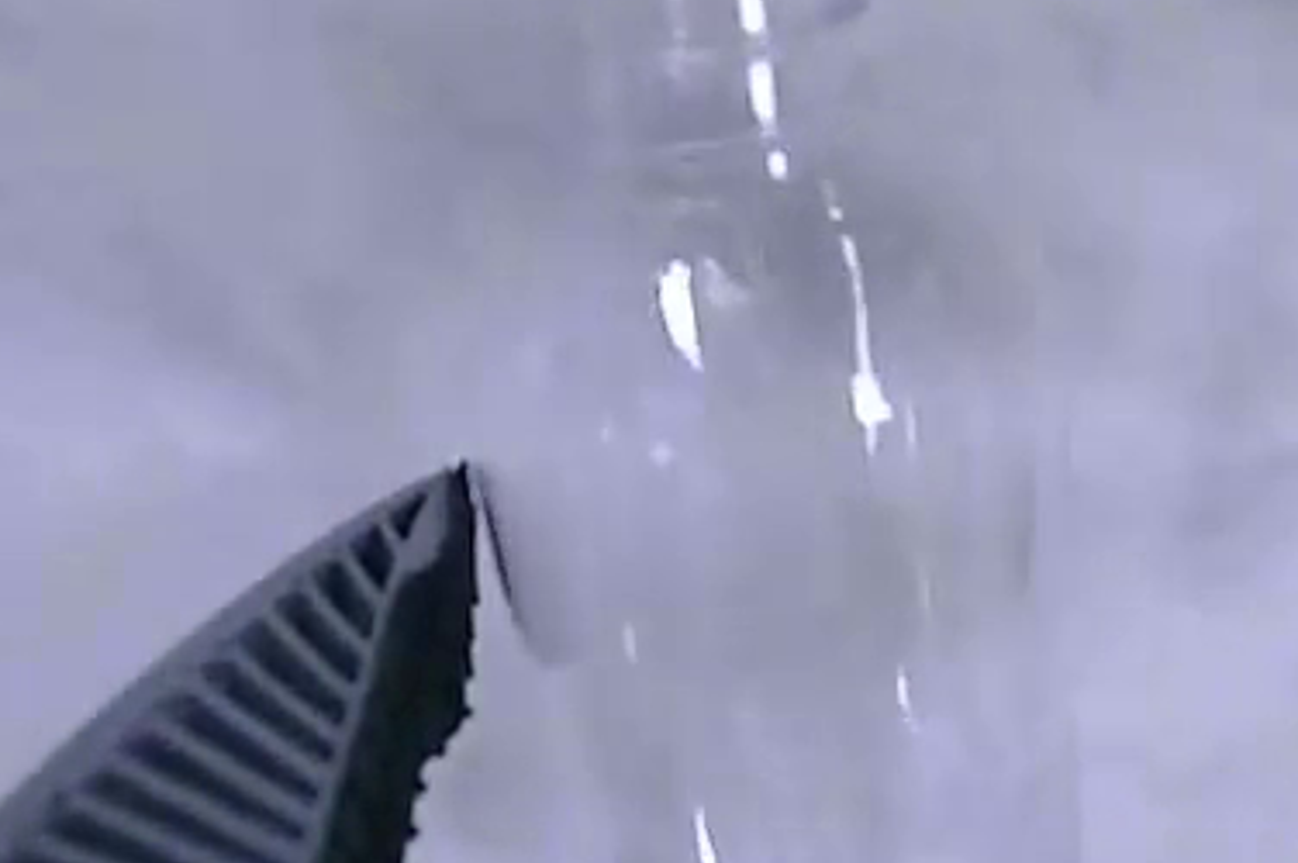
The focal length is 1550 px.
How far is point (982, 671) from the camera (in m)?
0.15
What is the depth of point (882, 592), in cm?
14.9
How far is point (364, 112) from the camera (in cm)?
12.9
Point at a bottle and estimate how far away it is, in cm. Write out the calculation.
Position in the image: (768, 516)
Edge pixels: (500, 538), (1028, 479)
Span in pixels = sqrt((1028 - 500)**2 + (538 - 479)**2) = 531 px
Actual span ~ 4.9 cm
Distance from the camera = focal length * actual span / span in pixels = 1550 * 4.9 / 531 = 14.3 cm
